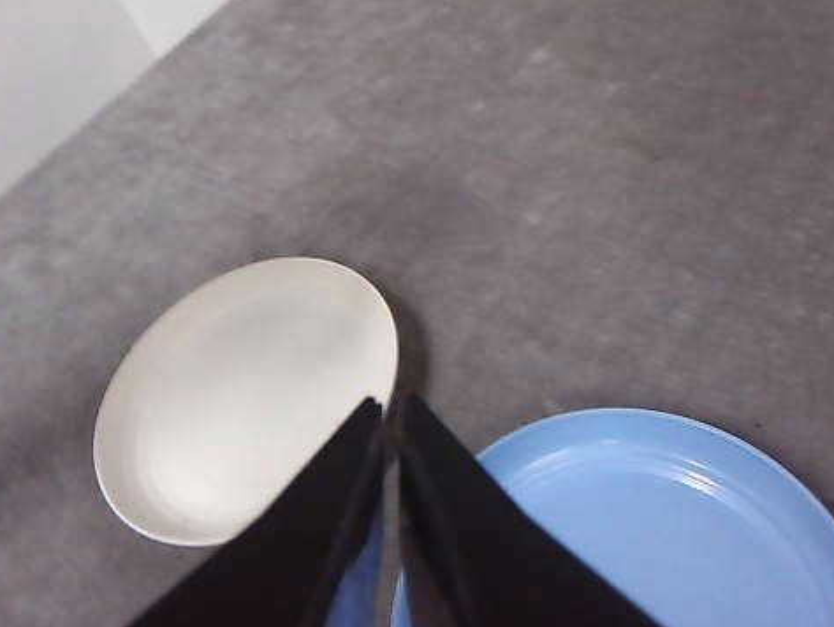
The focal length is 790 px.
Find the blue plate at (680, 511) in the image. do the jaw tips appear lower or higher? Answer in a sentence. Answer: The jaw tips are higher in the image.
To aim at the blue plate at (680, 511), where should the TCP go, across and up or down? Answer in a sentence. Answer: Correction is 13.7 centimetres to the right and 18.5 centimetres down.
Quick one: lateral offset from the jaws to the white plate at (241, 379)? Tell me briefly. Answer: 9.5 centimetres to the left, roughly.
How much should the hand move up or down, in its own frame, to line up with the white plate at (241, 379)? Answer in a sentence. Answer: The up/down move of the end effector in its own frame that lines it up with the white plate at (241, 379) is 20.7 centimetres down.
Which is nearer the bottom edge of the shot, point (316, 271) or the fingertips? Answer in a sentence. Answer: The fingertips are closer to the bottom edge than point (316, 271).
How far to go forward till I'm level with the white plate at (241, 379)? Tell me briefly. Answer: Something like 34.7 centimetres.
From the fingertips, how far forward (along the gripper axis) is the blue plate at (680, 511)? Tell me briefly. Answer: Roughly 19.6 centimetres.
